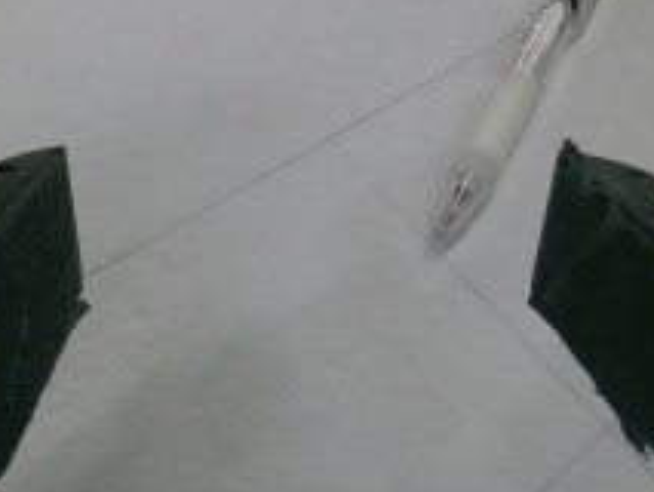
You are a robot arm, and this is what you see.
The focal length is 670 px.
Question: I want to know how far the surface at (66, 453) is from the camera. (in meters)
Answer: Depth: 0.124 m.

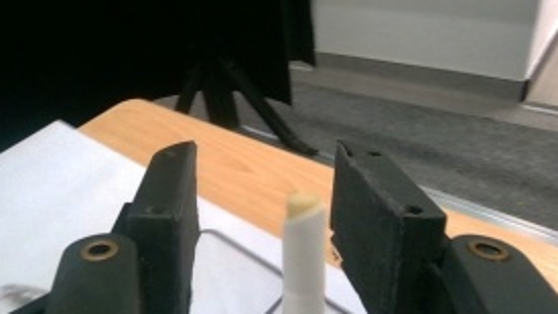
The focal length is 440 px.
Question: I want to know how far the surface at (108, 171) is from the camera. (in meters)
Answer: Depth: 0.383 m.

